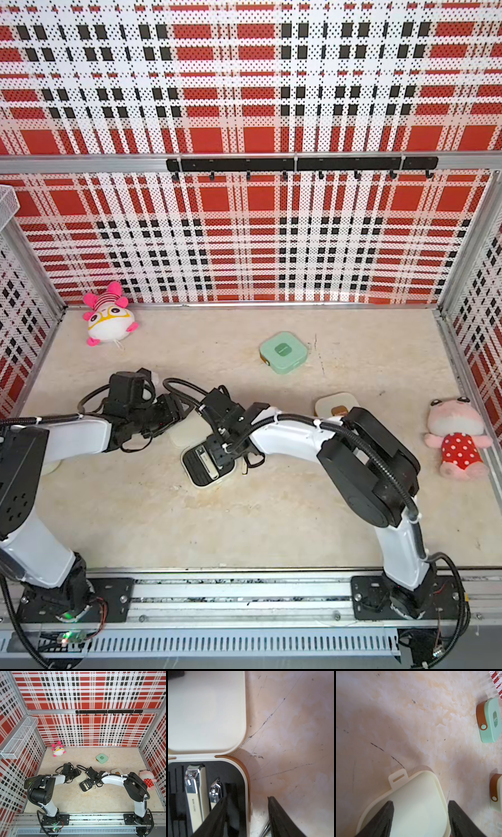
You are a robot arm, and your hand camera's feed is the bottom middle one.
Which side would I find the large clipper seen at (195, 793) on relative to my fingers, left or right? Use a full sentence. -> The large clipper seen at (195, 793) lies to the gripper's left.
